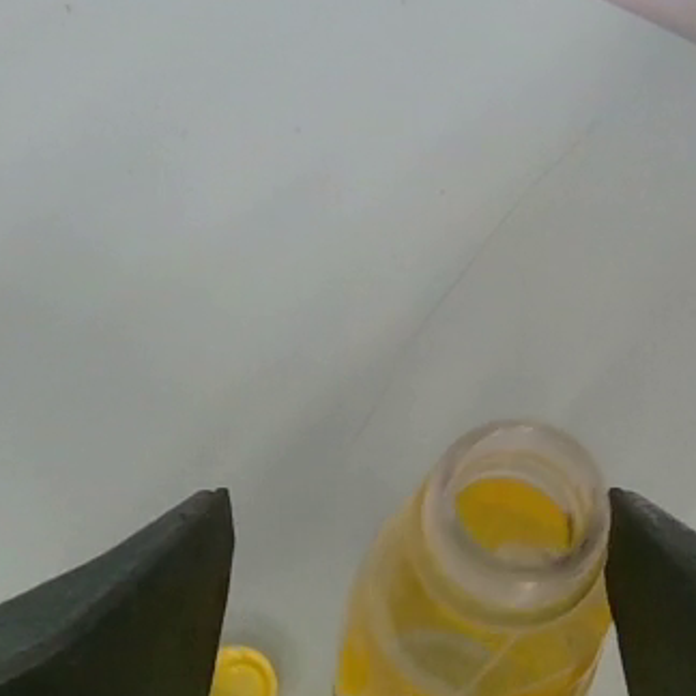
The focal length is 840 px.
If a person described the yellow cap near (237, 686) as being to the left of the yellow bottle near (475, 647) here, did they get it right?
Yes
Is the claim 'the yellow bottle near (475, 647) is nearer the camera than the yellow cap near (237, 686)' true?
Yes
From the camera's view, the yellow cap near (237, 686) is not on which side of the yellow bottle near (475, 647): right or left?
Right
